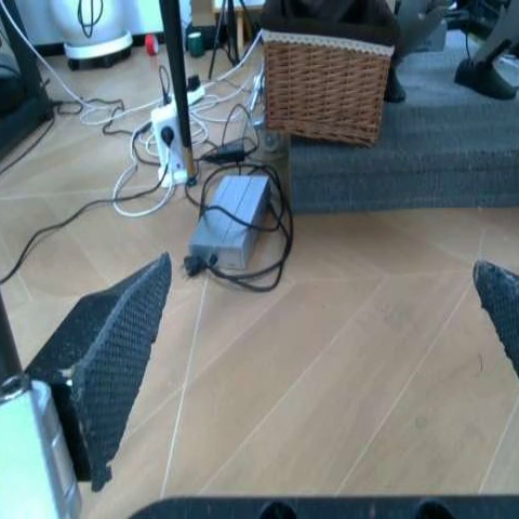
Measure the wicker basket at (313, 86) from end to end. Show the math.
Actual size ~ 28.1 cm
Opposite edges: (266, 80), (382, 95)
Size in pixels = sqrt((382 - 266)**2 + (95 - 80)**2) = 117 px
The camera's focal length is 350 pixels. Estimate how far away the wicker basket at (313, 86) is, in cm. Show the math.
Depth = focal length * actual size / size in pixels = 350 * 28.1 / 117 = 84.1 cm
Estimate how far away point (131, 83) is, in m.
1.822
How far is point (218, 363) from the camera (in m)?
0.631
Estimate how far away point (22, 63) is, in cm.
142.8
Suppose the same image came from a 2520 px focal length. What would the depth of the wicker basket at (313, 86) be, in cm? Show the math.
Depth = focal length * actual size / size in pixels = 2520 * 28.1 / 117 = 605.2 cm
